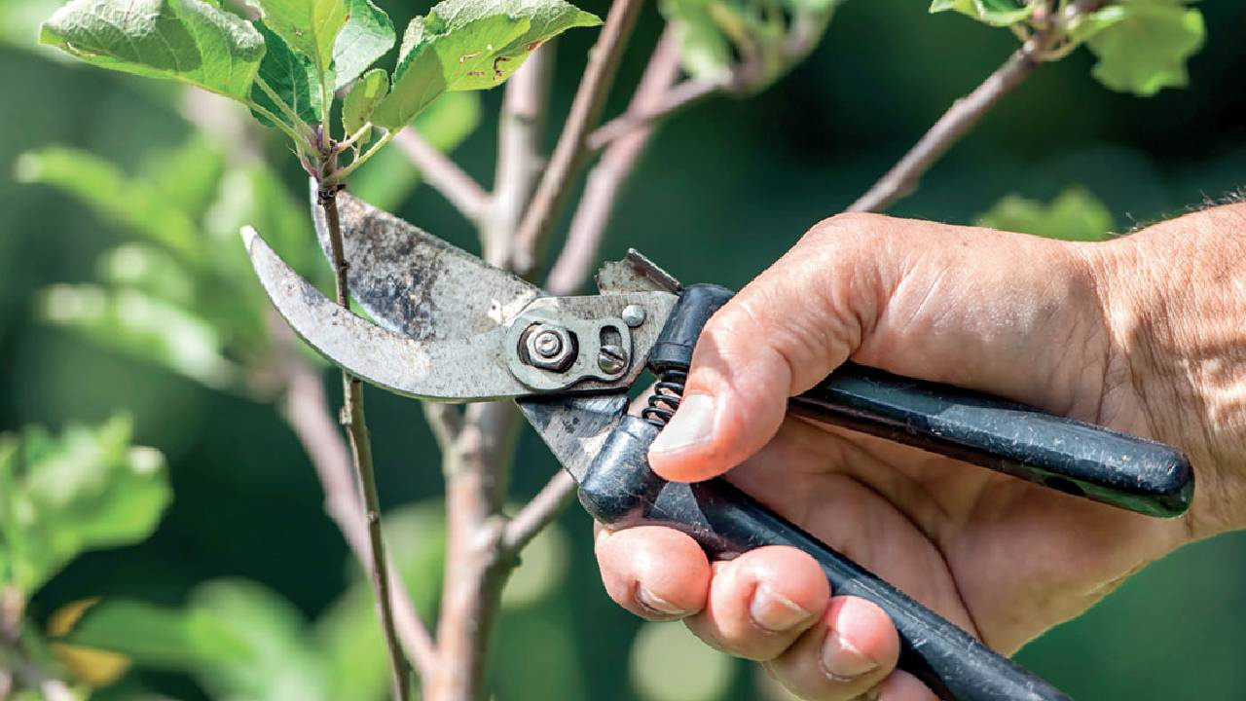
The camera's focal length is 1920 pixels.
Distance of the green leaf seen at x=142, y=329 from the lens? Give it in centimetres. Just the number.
51.8
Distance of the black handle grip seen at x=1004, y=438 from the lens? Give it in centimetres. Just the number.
37.9
